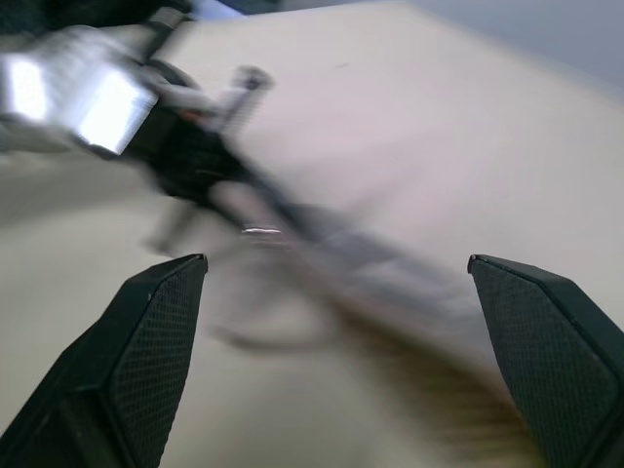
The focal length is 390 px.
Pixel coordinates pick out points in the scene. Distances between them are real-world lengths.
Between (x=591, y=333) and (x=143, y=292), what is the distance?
7.8 centimetres

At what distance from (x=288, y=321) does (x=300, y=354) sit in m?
0.022

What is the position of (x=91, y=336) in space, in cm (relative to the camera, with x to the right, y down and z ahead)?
(-3.5, 1.7, 6.3)

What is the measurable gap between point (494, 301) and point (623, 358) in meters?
0.033

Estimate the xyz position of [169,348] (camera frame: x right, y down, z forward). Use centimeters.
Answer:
(-2.7, 2.3, 7.6)

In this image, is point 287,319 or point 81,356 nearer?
point 81,356

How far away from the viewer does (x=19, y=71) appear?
20.3cm

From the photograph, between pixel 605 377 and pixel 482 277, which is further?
pixel 482 277

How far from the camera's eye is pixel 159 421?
0.230ft

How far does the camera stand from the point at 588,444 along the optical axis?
61 millimetres

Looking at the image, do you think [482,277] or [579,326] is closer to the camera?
[579,326]

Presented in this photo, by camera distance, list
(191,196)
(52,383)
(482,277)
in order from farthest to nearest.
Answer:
(191,196) → (482,277) → (52,383)

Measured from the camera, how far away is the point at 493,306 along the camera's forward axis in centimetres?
9.1

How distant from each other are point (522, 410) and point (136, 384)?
75 mm

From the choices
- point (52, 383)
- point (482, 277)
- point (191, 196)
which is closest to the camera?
point (52, 383)

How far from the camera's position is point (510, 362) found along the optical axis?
0.271 feet

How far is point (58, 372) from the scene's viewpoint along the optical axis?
58 mm

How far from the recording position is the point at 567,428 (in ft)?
0.212

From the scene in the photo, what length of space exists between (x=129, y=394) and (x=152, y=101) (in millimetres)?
153

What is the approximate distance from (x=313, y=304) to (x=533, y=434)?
0.550 feet

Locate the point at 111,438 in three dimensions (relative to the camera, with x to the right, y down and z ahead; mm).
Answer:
(-30, 32, 59)

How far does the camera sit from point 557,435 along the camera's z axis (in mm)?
67

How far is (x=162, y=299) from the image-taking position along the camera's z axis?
7.4cm
